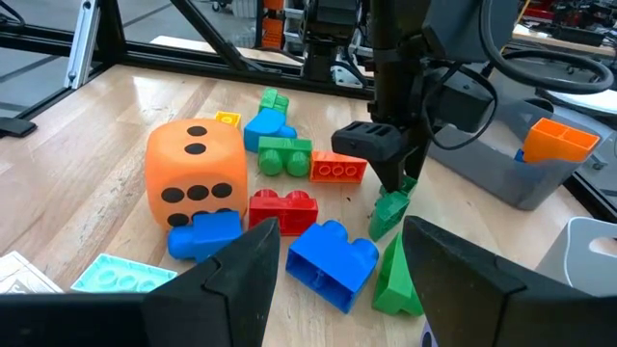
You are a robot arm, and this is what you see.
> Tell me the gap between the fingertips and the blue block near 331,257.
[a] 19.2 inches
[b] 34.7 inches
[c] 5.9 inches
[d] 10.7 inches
c
